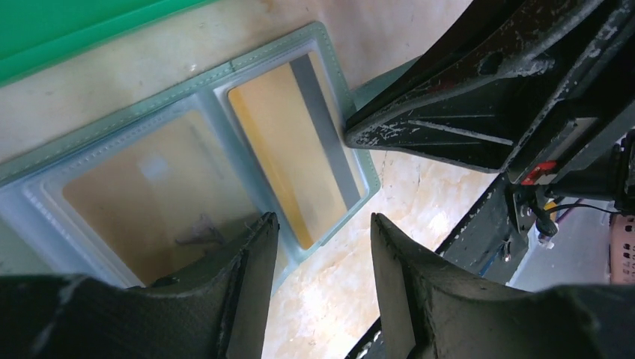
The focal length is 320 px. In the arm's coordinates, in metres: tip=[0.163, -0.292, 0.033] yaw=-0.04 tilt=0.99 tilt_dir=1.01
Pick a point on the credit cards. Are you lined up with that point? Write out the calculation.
Credit cards: pixel (292, 149)
Where the gripper would land, going straight down: (298, 215)
Error right in the picture ~ -0.005 m
Error up in the picture ~ 0.033 m
Picture right, in the arm's axes = (cos(yaw), sin(yaw)) = (cos(-0.04), sin(-0.04)) = (0.999, -0.040)
Picture up, in the arm's axes = (-sin(yaw), cos(yaw)) = (0.040, 0.999)
Move = error right * picture right + error up * picture up = -0.005 * (0.999, -0.040) + 0.033 * (0.040, 0.999) = (-0.004, 0.033) m
Goal = tip + move = (0.163, -0.292) + (-0.004, 0.033) = (0.159, -0.259) m
Distance to move = sqrt((-0.004)**2 + 0.033**2) = 0.033 m
Lined up (within 0.02 m)? 0.033 >= 0.02, so no
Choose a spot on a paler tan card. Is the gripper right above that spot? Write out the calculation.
Paler tan card: pixel (150, 194)
Where the gripper would land, going straight down: (298, 215)
Error right in the picture ~ -0.068 m
Error up in the picture ~ 0.014 m
Picture right, in the arm's axes = (cos(yaw), sin(yaw)) = (cos(-0.04), sin(-0.04)) = (0.999, -0.040)
Picture up, in the arm's axes = (-sin(yaw), cos(yaw)) = (0.040, 0.999)
Move = error right * picture right + error up * picture up = -0.068 * (0.999, -0.040) + 0.014 * (0.040, 0.999) = (-0.067, 0.017) m
Goal = tip + move = (0.163, -0.292) + (-0.067, 0.017) = (0.096, -0.275) m
Distance to move = sqrt((-0.067)**2 + 0.017**2) = 0.069 m
Lined up (within 0.02 m)? 0.069 >= 0.02, so no
